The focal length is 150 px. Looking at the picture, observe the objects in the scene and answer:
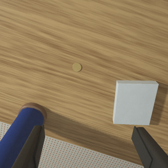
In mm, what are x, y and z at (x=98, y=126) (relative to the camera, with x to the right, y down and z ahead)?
(46, 134, 487)

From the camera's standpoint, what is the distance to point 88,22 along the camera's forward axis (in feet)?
1.176

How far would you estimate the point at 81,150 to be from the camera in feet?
4.991

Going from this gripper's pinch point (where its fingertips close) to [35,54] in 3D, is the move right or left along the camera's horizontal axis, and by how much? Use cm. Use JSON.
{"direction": "left", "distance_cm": 13.1}

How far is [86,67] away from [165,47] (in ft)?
0.637

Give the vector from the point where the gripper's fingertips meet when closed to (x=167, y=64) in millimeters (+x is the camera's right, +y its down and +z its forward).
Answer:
(205, -85, 276)

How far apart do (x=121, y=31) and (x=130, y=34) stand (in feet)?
0.072

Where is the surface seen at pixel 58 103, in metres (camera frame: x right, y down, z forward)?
(-0.077, 0.059, 0.456)

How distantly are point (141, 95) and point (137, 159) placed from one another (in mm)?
270

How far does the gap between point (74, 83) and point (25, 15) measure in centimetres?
21.3

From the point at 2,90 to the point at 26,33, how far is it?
7.59 inches

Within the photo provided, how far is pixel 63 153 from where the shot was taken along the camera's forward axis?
155.1 cm

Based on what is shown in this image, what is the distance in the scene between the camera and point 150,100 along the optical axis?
1.359ft

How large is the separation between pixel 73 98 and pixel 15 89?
17.6 centimetres

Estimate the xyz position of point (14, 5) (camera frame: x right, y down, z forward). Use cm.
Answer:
(-16.3, -18.5, 34.6)

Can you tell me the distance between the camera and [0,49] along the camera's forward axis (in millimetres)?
391

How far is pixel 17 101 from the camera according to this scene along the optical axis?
45.7 cm

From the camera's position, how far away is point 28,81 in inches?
16.83

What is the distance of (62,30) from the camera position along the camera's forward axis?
367 millimetres

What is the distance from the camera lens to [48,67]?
0.409 m
